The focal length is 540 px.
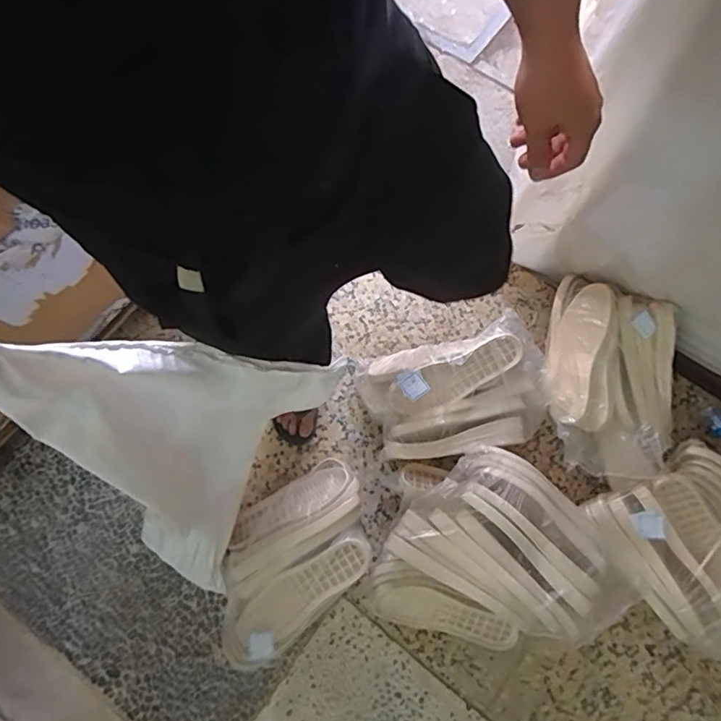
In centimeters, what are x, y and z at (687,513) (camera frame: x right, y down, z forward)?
(65.3, 30.5, 108.9)

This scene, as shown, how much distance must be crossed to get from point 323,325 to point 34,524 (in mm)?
813

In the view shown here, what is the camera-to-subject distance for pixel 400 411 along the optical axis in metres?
1.139

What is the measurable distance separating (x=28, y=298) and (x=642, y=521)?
1220 mm

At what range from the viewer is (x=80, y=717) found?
1106mm

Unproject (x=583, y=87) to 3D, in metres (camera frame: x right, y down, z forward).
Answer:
(0.187, -0.227, 0.455)

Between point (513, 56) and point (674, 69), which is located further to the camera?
point (513, 56)

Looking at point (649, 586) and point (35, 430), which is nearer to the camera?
point (35, 430)

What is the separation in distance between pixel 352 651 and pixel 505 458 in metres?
0.509

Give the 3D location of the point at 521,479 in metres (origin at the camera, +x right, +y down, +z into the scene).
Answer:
(0.312, 0.231, 1.059)

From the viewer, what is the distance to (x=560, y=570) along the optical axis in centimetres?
98.2

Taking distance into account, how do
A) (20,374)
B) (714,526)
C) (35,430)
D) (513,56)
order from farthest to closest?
1. (513,56)
2. (714,526)
3. (35,430)
4. (20,374)

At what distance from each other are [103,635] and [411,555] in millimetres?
684

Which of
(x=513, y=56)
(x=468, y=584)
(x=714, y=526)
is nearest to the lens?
(x=468, y=584)

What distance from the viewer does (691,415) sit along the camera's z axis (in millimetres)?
1213

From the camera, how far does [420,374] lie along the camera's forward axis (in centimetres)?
113.5

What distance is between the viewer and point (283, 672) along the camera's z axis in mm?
1125

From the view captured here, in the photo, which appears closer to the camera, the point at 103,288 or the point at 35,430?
the point at 35,430

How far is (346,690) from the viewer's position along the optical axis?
1112mm

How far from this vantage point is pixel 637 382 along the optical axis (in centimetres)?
112.1

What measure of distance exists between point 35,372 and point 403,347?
79.2 cm

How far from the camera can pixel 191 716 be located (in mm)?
1102

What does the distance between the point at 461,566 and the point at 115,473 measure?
0.614m
